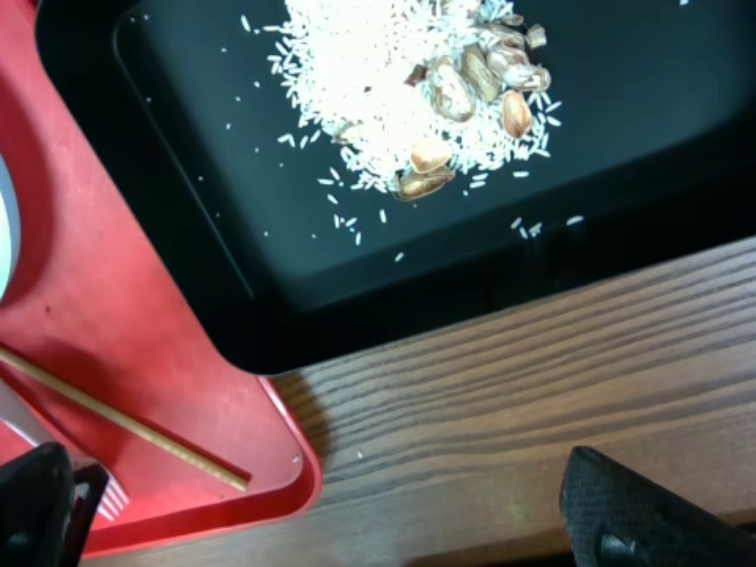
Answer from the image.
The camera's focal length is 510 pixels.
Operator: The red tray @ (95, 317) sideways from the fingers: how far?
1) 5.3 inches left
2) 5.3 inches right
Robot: 1
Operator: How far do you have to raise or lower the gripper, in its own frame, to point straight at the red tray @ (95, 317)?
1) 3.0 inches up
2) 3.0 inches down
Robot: 2
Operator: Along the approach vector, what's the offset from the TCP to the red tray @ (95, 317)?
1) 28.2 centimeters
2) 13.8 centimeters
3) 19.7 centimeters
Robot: 3
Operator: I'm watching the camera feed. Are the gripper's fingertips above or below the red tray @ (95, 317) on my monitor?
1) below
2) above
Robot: 1
